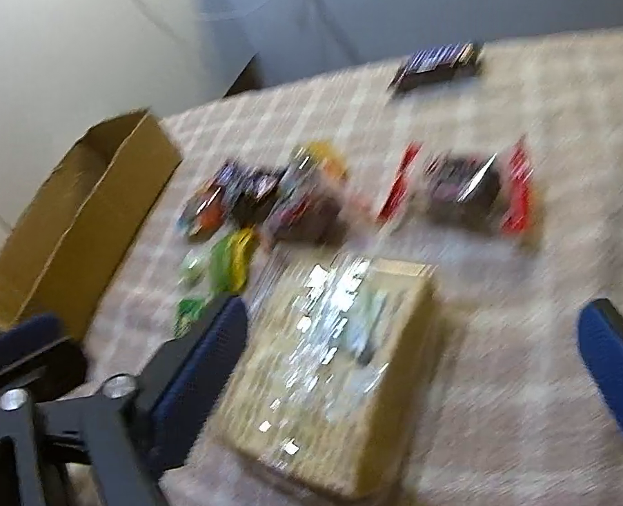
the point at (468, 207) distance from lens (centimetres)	21
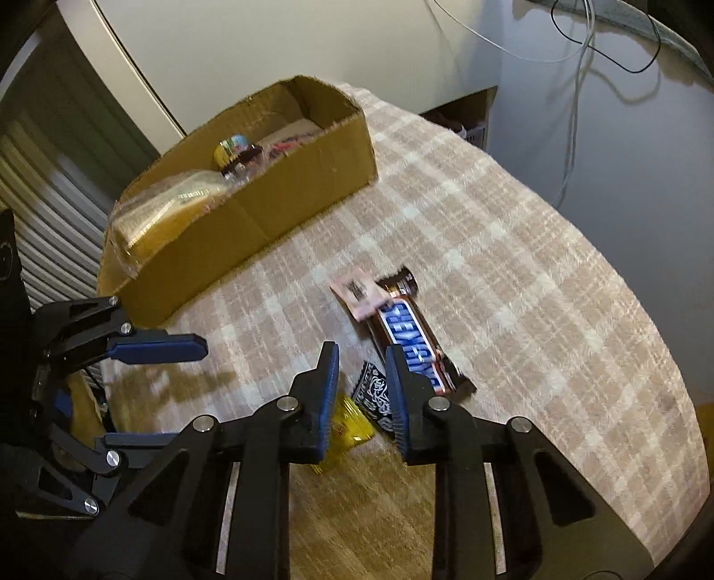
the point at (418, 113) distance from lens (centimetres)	46
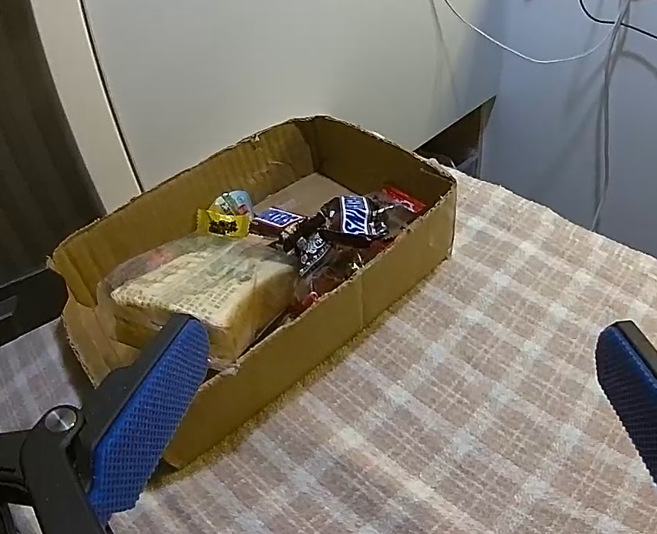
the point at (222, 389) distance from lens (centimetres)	23
